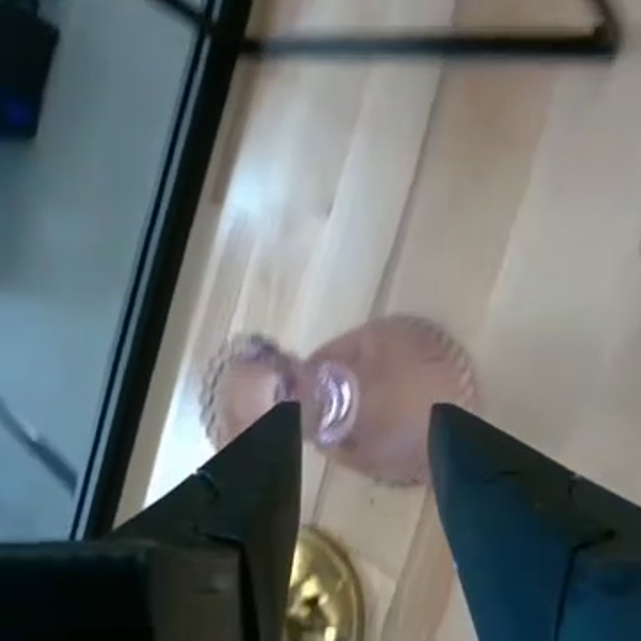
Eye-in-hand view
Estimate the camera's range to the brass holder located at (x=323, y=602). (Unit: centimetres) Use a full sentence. The brass holder located at (x=323, y=602) is at a depth of 23.8 cm.
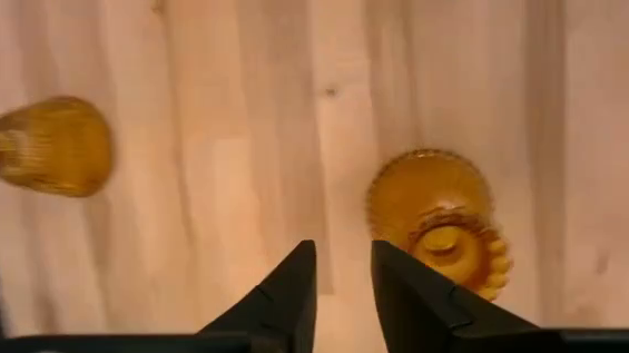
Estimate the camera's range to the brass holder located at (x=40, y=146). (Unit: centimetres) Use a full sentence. The brass holder located at (x=40, y=146) is at a depth of 21.1 cm.
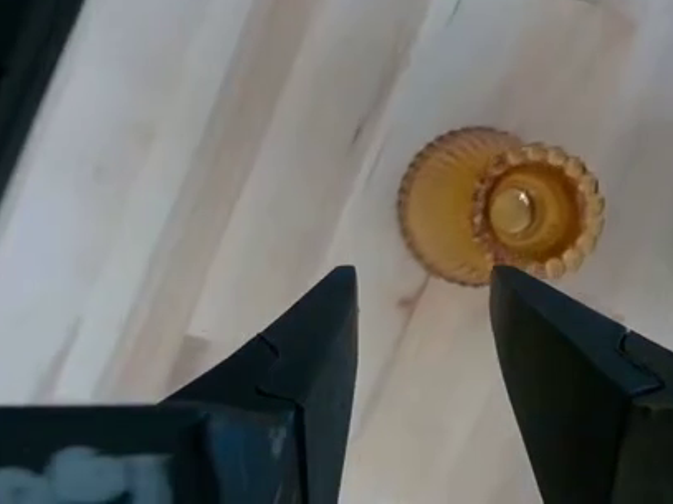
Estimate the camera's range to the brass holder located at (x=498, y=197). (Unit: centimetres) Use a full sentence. The brass holder located at (x=498, y=197) is at a depth of 15.0 cm.
